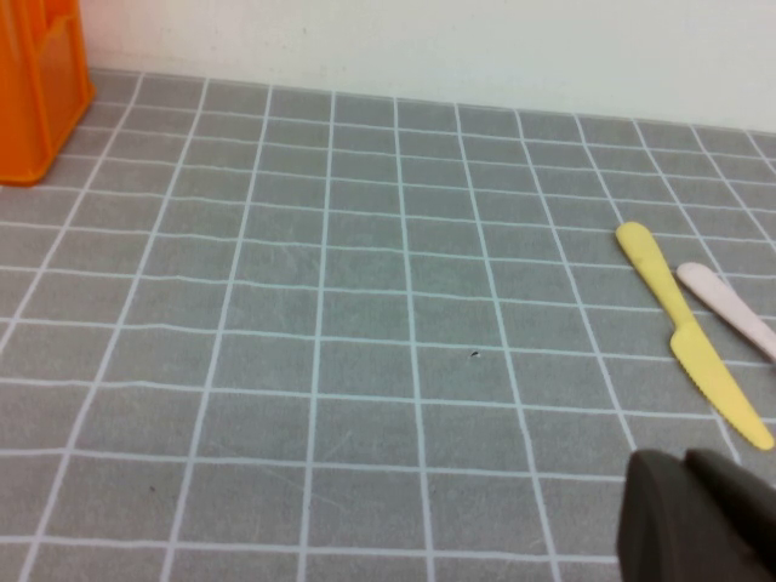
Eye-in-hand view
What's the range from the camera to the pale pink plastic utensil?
0.43m

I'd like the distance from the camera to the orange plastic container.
0.43m

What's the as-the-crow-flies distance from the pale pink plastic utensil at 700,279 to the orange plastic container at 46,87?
0.39m

